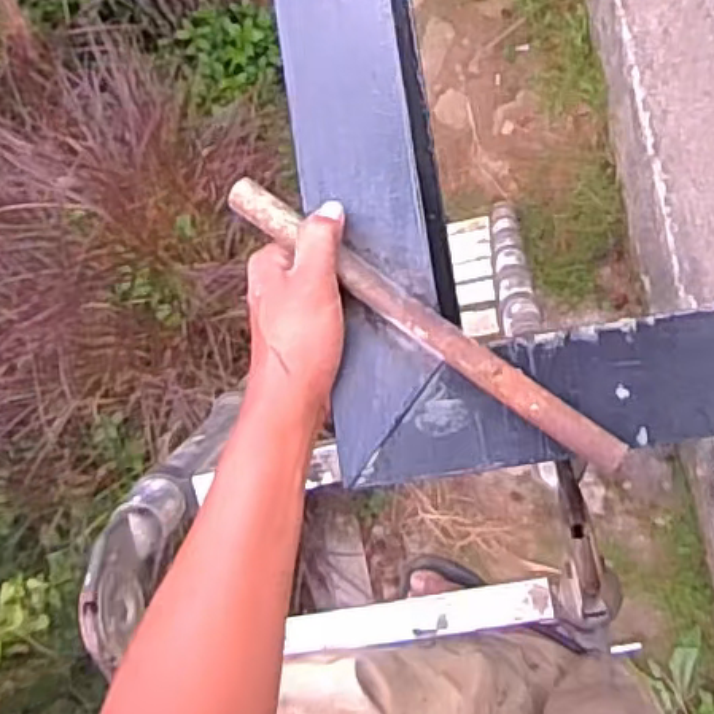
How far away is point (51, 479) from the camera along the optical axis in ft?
8.342

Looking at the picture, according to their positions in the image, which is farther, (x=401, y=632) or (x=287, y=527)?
(x=401, y=632)

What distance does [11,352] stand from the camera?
7.528 feet

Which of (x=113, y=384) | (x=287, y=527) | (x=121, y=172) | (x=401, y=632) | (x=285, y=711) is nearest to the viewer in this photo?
(x=287, y=527)

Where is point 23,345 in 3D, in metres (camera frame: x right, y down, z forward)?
(-0.809, -0.029, 2.271)

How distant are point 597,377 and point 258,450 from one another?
0.667ft

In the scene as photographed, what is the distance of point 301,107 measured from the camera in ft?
1.883

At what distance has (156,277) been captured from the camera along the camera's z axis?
2.344 meters

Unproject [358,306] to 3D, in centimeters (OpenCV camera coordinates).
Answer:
(0.1, -3.1, 55.5)

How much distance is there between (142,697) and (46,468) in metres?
2.190

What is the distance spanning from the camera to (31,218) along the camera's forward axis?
2392 millimetres

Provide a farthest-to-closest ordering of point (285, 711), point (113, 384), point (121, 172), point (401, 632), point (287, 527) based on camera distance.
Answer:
point (113, 384), point (121, 172), point (401, 632), point (285, 711), point (287, 527)

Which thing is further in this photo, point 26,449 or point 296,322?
point 26,449

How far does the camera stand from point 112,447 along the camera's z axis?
261.1 cm

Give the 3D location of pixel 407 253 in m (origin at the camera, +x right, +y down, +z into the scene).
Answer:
(0.032, -0.064, 0.555)

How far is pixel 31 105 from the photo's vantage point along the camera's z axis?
262.0cm

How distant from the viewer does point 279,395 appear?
53.1cm

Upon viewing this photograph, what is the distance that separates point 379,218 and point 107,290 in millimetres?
1904

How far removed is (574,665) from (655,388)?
1.820 feet

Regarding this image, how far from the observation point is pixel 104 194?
2.239m

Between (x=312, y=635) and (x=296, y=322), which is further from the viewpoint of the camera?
(x=312, y=635)

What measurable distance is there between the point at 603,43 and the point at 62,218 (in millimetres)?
1652

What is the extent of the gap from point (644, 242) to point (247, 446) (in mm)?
2448
